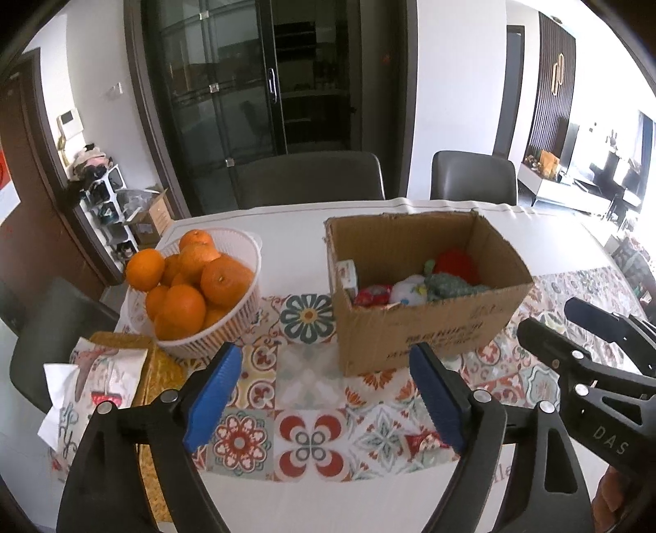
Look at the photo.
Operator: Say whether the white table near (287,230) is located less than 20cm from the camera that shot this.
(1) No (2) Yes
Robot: 1
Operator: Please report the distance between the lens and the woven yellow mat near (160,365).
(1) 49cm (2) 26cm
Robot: 2
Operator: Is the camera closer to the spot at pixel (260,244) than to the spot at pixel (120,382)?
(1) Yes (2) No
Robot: 2
